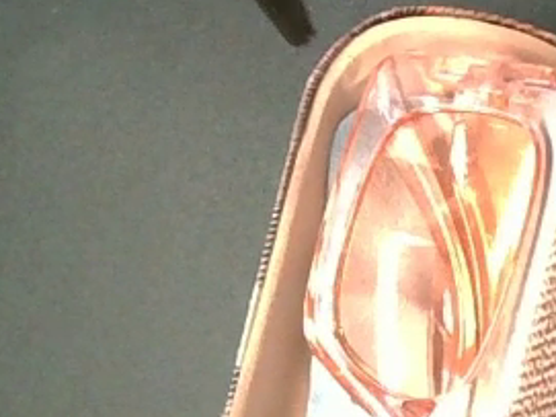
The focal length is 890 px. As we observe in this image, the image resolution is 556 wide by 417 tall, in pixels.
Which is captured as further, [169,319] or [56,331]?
[56,331]

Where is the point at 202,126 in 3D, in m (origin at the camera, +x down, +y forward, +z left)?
(-0.020, 0.222, 0.018)

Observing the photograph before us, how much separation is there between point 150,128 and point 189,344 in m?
0.056

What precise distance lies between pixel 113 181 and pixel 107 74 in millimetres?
29

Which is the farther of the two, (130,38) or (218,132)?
(130,38)

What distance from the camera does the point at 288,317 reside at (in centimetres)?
15.6

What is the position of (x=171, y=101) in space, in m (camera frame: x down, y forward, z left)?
(-0.026, 0.229, 0.026)

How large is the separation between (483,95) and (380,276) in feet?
0.115

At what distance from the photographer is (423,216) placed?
148 millimetres

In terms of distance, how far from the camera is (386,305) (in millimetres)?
148

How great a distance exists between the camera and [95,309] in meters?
0.234

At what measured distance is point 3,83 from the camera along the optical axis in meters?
0.267

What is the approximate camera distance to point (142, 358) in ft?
0.732

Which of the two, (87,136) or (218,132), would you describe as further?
(87,136)

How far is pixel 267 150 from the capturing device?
0.690ft

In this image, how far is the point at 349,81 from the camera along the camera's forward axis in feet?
0.523

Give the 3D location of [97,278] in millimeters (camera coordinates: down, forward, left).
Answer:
(18, 236, 46)

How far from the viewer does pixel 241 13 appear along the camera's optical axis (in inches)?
8.68

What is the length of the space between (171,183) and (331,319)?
0.280ft

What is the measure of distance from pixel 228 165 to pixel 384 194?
0.071m
